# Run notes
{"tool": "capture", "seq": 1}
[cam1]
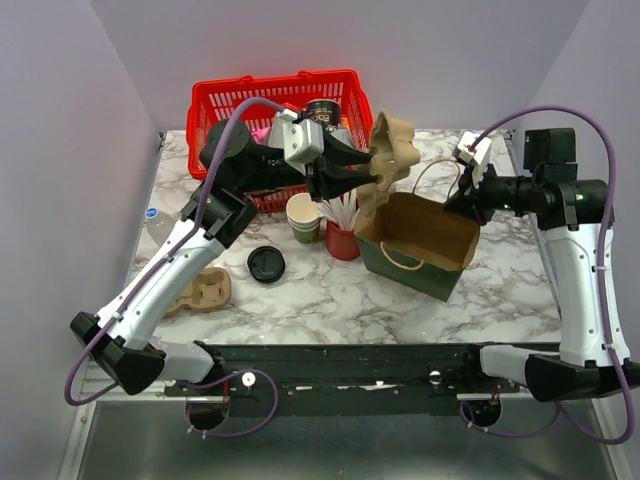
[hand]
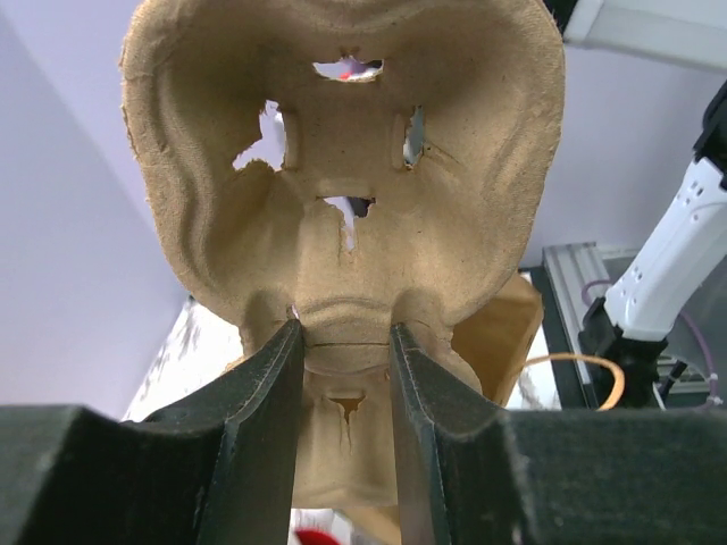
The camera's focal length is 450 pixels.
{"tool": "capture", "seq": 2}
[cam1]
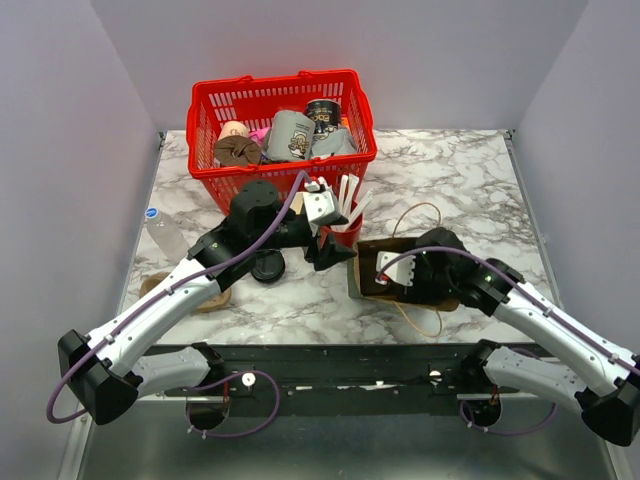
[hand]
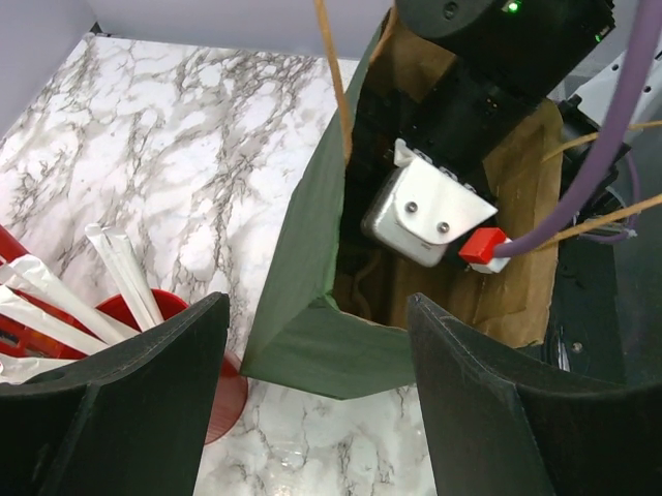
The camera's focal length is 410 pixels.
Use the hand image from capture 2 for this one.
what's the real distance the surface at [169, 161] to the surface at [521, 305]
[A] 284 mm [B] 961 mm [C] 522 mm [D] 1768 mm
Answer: C
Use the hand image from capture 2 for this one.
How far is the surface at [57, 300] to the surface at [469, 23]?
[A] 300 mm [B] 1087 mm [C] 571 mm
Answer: A
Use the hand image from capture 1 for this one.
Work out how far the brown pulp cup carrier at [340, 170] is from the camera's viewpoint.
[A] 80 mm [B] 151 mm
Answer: B
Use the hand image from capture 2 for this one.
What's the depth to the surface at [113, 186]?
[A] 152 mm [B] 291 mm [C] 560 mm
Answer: C
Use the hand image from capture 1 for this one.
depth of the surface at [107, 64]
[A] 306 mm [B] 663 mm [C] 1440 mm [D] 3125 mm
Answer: B
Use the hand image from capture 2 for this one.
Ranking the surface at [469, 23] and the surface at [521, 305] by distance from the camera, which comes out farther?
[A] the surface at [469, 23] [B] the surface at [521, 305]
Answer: B
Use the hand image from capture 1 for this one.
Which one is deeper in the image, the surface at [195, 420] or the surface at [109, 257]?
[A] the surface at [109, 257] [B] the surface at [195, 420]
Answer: A
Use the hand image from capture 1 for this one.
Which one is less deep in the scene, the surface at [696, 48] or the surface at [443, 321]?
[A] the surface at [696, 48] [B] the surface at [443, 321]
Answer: B
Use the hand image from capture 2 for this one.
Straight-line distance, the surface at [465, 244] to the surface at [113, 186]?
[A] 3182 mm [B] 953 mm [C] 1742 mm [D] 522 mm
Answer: D
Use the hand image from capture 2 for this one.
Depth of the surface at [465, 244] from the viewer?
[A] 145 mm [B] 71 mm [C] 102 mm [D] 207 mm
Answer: D
